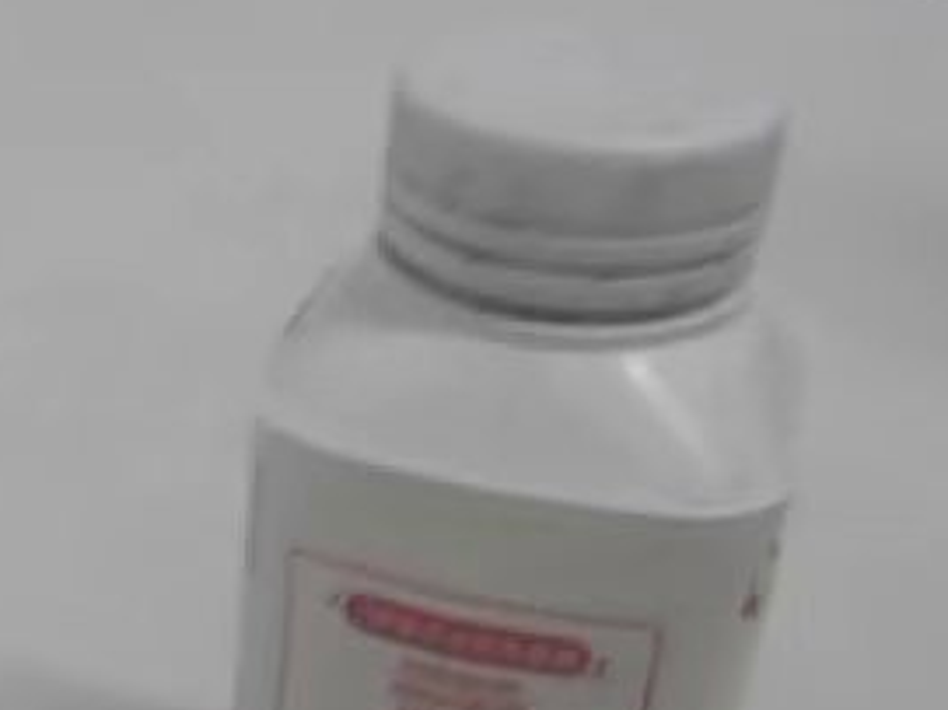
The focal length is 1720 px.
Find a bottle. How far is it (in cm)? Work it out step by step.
Pixel: (529, 407)
Edges: (248, 522), (754, 646)
Apparent span = √((754 − 248)² + (646 − 522)²) = 521 px
True span ≈ 5.4 cm
Distance from the camera = focal length × true span / apparent span = 1720 × 5.4 / 521 = 17.8 cm
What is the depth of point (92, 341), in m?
0.388
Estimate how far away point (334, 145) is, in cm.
49.7
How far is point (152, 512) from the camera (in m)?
0.332
